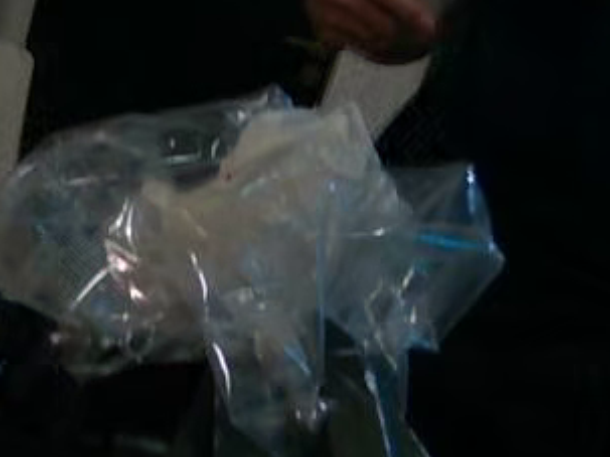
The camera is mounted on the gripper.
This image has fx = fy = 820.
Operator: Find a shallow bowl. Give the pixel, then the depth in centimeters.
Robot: Can't see any shallow bowl.
Operator: What's the depth to the bag at x=248, y=248?
Robot: Approx. 10.3 centimetres.
